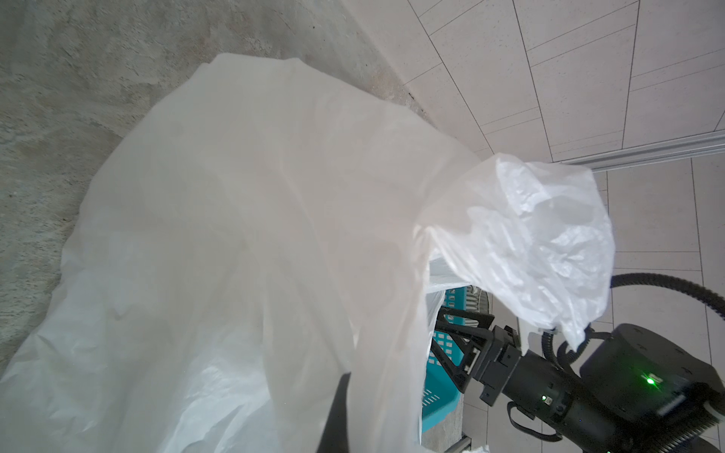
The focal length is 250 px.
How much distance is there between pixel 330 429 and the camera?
0.064 meters

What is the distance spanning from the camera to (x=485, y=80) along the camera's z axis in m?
0.513

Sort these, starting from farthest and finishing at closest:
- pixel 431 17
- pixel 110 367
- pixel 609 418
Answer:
pixel 431 17 > pixel 609 418 > pixel 110 367

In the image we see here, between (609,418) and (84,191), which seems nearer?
(84,191)

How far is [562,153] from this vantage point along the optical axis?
675mm

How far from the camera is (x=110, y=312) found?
0.598 feet

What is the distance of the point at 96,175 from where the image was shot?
191 mm

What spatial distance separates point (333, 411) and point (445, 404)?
40.1 centimetres

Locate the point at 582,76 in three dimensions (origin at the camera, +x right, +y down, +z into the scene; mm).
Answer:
(428, -282, 472)

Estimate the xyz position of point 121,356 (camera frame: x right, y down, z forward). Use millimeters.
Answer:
(-166, 80, 181)

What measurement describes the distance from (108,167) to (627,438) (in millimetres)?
507

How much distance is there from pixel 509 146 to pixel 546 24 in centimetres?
31.5

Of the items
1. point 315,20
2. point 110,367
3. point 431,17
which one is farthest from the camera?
point 431,17

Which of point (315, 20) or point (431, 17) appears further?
point (431, 17)

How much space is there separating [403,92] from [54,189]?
525mm

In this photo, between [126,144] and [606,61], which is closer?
[126,144]

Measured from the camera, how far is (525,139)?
0.650m

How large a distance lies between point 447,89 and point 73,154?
23.52 inches

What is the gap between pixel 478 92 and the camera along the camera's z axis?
1.783 ft

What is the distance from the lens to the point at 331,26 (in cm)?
37.3

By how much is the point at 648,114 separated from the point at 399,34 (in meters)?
0.548

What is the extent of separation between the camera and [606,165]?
0.655 m

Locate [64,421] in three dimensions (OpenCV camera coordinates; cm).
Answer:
(-19.5, 11.6, 16.9)
